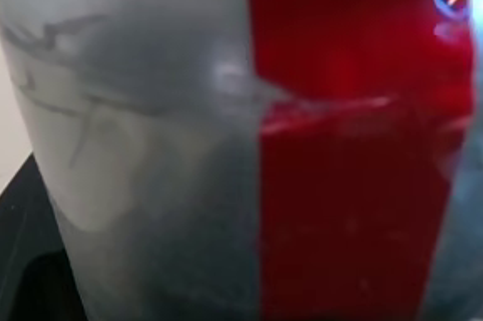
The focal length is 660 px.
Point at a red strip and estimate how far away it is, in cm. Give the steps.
Position in the image: (365, 40)
Edge pixels: (261, 145), (463, 138)
Apparent size = √((463 - 261)² + (145 - 138)²) = 202 px
Physical size ≈ 1.7 cm
Distance = focal length × physical size / apparent size = 660 × 1.7 / 202 = 5.6 cm
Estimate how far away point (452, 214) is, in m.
0.060
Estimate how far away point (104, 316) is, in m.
0.077
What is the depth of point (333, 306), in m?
0.065
